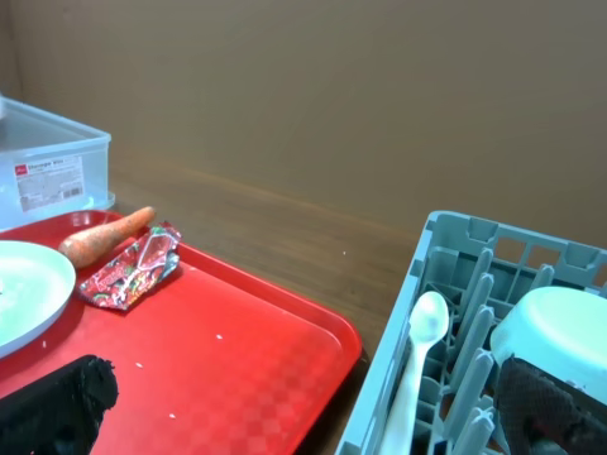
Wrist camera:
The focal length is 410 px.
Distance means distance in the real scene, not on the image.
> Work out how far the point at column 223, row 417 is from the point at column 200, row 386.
3.5 cm
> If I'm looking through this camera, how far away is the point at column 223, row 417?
29.5 cm
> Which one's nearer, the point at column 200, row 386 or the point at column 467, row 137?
the point at column 200, row 386
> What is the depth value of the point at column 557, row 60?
47.8 cm
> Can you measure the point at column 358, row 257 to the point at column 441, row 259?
11.9 cm
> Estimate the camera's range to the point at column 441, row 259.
45.2 cm
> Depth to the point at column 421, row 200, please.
60.7 cm
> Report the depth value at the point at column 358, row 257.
53.9 cm
